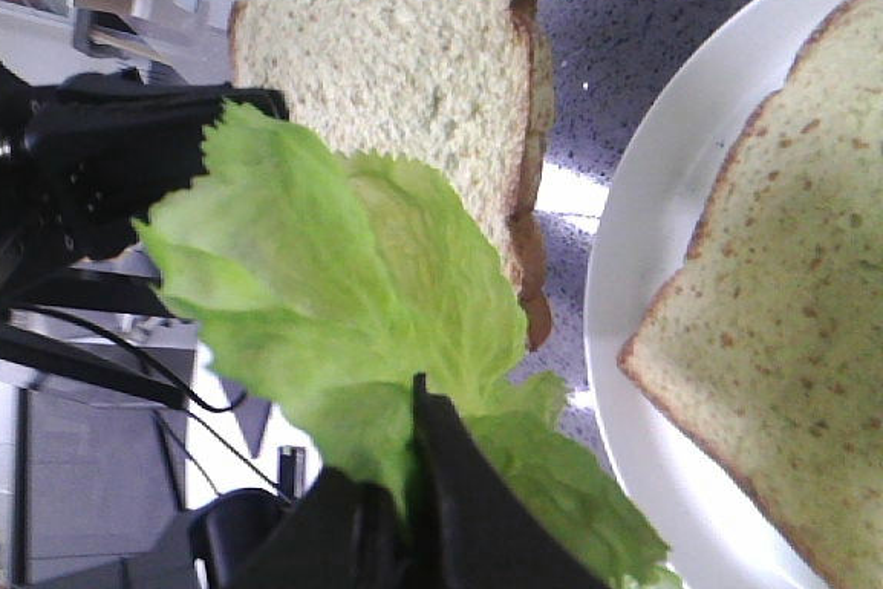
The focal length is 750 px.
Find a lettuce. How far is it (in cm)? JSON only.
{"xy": [337, 277], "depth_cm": 10.7}
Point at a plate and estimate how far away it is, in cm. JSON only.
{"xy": [741, 572], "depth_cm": 20.8}
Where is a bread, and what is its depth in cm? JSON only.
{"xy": [384, 14], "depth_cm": 22.1}
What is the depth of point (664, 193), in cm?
25.6
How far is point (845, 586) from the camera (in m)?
0.175
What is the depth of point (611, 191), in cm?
25.8
